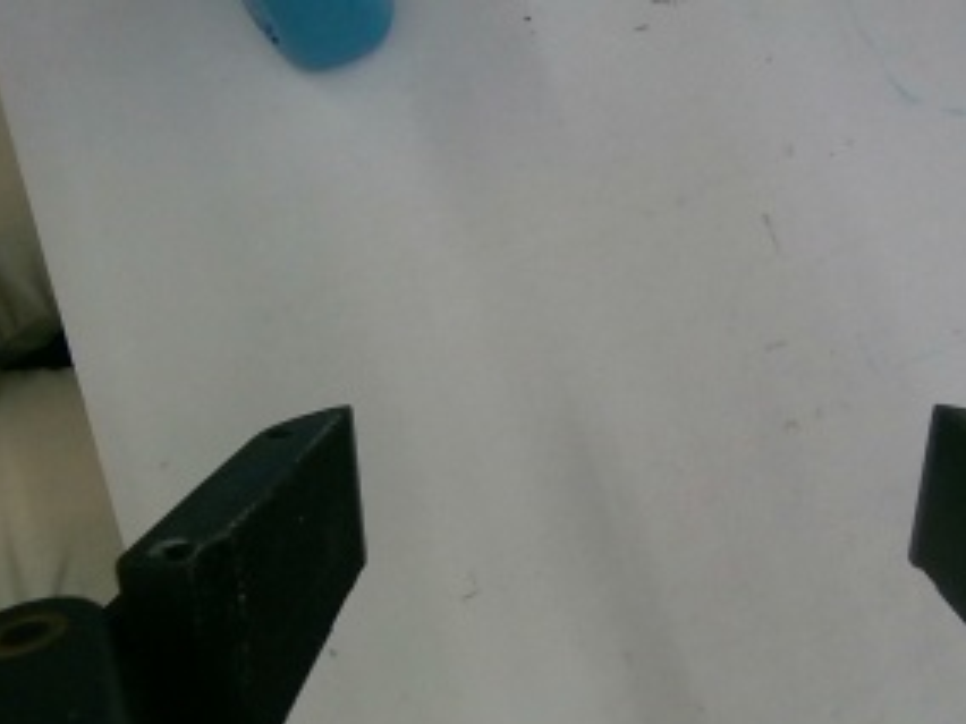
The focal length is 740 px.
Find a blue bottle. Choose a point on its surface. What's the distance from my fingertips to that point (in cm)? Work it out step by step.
Where the fingertips would meet: at (628, 464), depth ≈ 11.2 cm
Blue bottle: at (324, 32), depth ≈ 24.2 cm
Ahead = object depth - fingertip depth = 24.2 - 11.2 = 13.0 cm
Right of the fingertips ≈ -8.9 cm
Down from the fingertips ≈ -13.3 cm
Total distance = √(ahead² + right² + down²) = √(13.0² + (-8.9)² + (-13.3)²) = 20.6 cm
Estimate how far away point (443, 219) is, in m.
0.253
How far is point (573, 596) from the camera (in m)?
0.234
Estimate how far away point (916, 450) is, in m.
0.242
